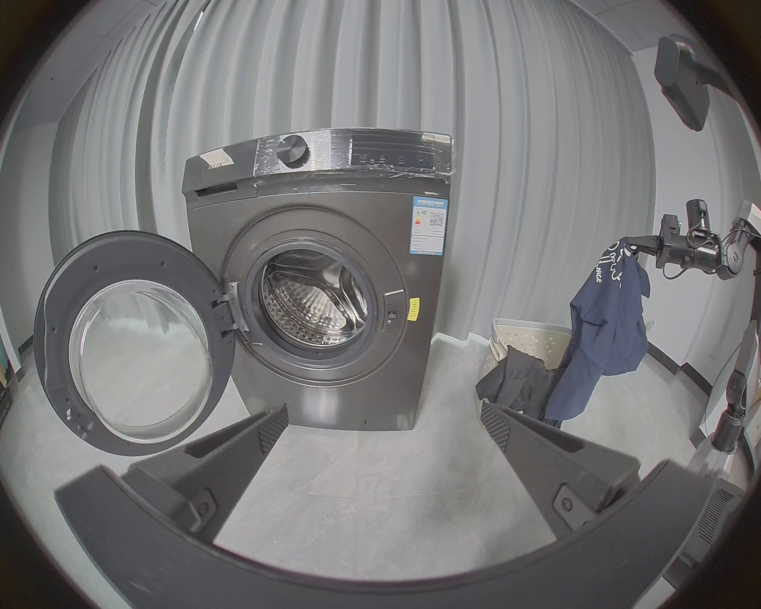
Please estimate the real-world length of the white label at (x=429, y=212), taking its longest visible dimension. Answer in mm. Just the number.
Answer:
111
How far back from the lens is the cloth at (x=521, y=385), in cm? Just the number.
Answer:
47.5
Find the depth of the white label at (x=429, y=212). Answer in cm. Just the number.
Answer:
37.0
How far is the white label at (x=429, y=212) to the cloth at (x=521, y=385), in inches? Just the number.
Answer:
20.1
